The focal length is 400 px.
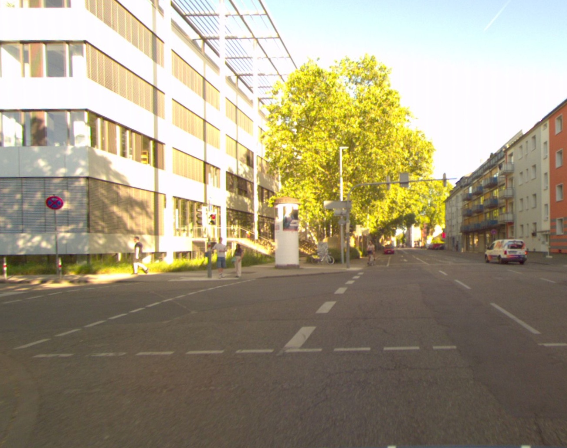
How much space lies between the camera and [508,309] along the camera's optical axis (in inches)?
319

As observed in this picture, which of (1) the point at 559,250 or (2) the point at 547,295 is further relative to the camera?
(1) the point at 559,250

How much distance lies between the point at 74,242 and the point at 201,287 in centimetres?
1272

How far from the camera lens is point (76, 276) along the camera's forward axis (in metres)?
21.8

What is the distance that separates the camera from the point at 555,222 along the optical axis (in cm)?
2817

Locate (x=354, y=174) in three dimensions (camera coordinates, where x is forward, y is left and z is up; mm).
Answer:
(32817, -6193, 4153)

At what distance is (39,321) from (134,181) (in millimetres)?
20198

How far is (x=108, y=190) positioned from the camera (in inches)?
1077

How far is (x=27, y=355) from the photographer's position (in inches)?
285

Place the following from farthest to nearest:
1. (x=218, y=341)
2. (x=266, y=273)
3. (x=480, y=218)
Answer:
(x=480, y=218)
(x=266, y=273)
(x=218, y=341)

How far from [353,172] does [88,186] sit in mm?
18102

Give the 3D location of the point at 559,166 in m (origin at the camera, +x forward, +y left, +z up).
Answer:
(27.84, -22.33, 4.87)

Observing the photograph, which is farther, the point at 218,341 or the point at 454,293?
the point at 454,293

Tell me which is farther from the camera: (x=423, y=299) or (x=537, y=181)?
(x=537, y=181)

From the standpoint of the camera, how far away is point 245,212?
4881cm

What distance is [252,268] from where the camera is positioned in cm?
2503

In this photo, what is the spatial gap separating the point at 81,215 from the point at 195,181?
40.4ft

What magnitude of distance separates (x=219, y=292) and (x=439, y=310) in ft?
24.9

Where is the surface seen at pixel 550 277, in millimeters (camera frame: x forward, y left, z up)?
(14285, -11167, -2217)

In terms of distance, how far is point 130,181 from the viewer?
29048 millimetres

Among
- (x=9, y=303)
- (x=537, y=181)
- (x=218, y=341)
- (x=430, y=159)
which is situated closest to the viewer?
(x=218, y=341)

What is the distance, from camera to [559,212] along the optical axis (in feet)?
89.8

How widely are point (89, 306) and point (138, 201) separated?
1893 cm
